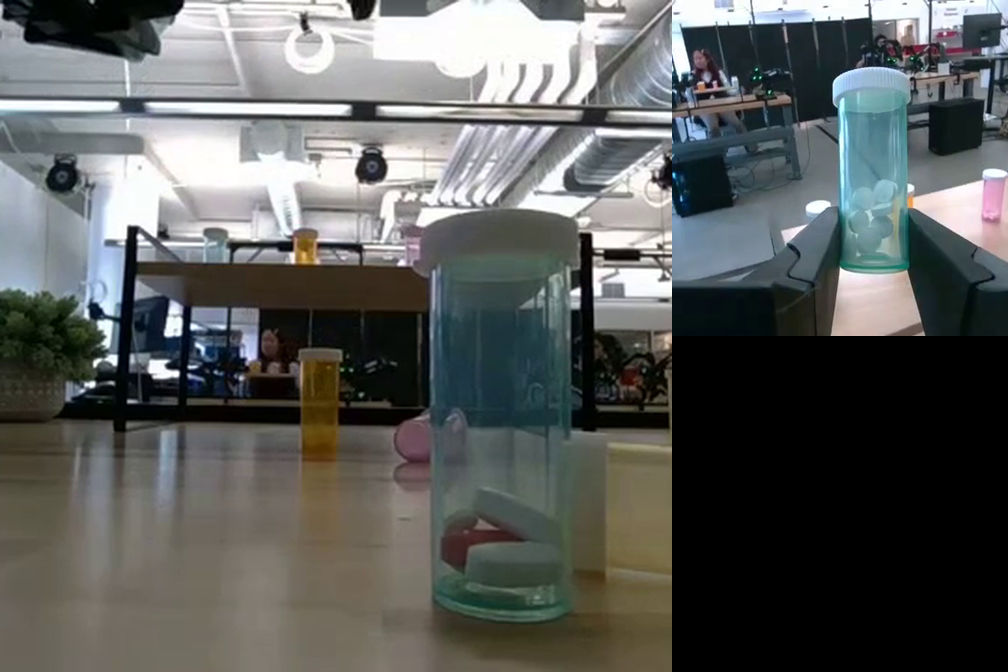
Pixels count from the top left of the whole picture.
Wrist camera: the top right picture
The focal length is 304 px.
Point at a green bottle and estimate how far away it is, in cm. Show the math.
Position in the image: (873, 177)
Opposite edges: (871, 67), (871, 273)
Apparent span = 273 − 67 = 206 px
Physical span ≈ 6.6 cm
Depth = focal length × physical span / apparent span = 304 × 6.6 / 206 = 9.7 cm
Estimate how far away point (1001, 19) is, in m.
3.855
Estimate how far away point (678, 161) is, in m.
2.658
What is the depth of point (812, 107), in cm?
502.7
